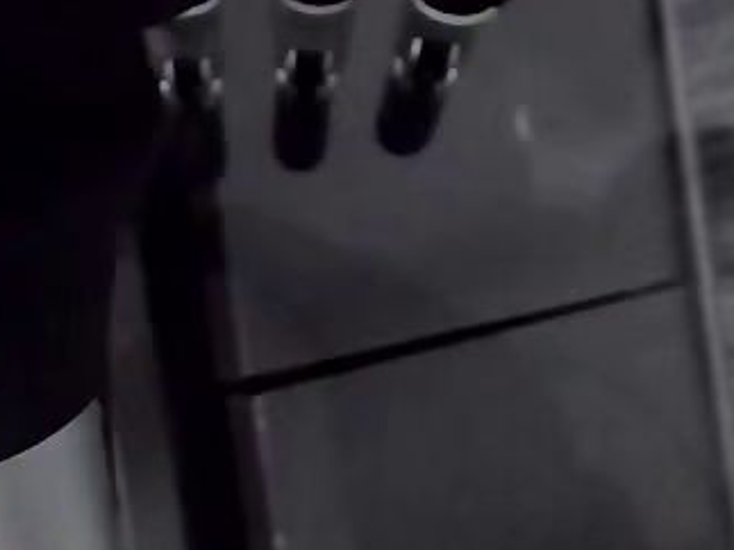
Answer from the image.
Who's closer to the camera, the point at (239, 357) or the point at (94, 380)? The closer one is the point at (94, 380).
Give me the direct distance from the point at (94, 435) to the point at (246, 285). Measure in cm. roughly 12.7 centimeters
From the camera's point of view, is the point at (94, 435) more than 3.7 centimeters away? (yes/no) Yes.
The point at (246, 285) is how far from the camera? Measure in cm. It's roughly 21.4 centimeters from the lens.
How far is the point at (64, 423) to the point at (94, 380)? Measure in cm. 0.6 centimeters or so.
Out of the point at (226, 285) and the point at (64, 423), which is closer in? Should be the point at (64, 423).
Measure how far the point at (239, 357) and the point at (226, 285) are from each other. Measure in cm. Approximately 2.3 centimeters.
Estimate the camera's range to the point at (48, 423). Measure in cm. About 7.9 centimeters.
